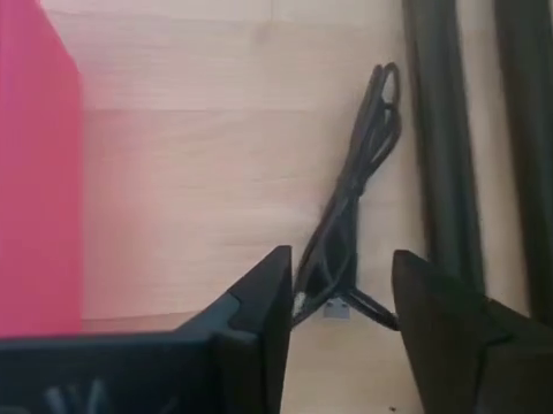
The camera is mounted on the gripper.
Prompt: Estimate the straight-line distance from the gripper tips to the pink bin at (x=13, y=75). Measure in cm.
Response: It measures 11.4 cm.

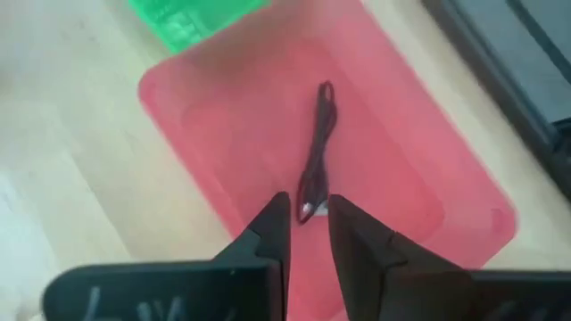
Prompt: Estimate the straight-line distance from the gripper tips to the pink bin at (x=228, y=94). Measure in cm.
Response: It measures 19.1 cm.

